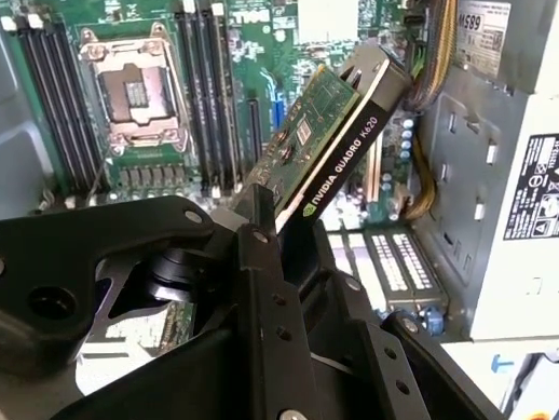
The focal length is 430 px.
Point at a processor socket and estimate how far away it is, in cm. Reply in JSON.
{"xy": [135, 69], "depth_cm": 33.8}
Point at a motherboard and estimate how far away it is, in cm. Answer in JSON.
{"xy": [164, 82], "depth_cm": 34.3}
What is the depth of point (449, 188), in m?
0.318
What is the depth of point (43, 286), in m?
0.069
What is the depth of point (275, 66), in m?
0.339
